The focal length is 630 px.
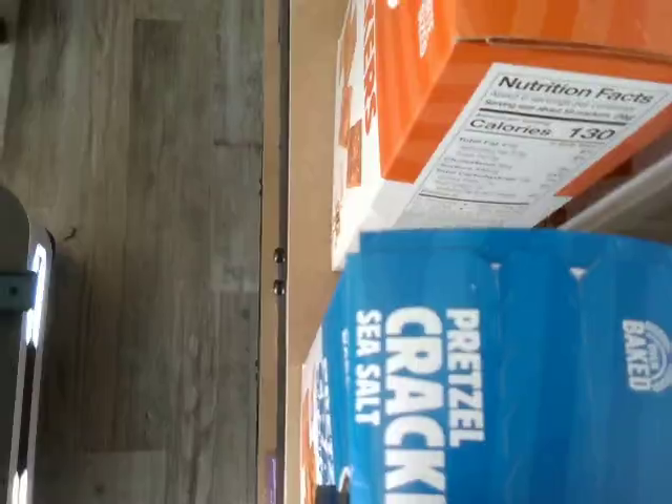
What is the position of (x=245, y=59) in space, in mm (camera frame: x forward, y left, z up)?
(1170, 184, 375)

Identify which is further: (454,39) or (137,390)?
(137,390)

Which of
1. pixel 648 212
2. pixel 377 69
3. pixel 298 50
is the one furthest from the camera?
pixel 298 50

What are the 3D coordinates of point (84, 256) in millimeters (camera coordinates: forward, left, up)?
(1032, 422, 11)

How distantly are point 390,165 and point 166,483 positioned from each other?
2.902 ft

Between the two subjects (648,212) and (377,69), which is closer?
(377,69)

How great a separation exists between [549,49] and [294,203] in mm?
219

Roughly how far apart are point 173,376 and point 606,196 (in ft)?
2.750

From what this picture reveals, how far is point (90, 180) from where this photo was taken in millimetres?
1067

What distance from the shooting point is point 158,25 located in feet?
3.810

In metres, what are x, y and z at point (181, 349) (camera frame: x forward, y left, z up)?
(1.017, 0.263, -0.137)

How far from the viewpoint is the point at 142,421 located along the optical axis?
979 mm

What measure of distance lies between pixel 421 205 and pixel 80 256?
3.010 ft

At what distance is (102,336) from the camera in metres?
1.004

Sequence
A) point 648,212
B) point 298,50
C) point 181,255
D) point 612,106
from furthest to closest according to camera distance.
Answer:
point 181,255 → point 298,50 → point 648,212 → point 612,106

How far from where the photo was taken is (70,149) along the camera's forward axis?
107.6 centimetres

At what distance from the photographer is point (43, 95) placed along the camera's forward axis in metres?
1.093

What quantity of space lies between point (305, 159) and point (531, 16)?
8.86 inches

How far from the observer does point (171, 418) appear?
38.84 inches

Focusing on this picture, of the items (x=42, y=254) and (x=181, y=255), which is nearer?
(x=42, y=254)

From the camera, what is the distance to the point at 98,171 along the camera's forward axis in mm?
1073

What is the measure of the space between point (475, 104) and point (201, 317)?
3.014ft

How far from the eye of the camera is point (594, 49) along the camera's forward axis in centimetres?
14.4
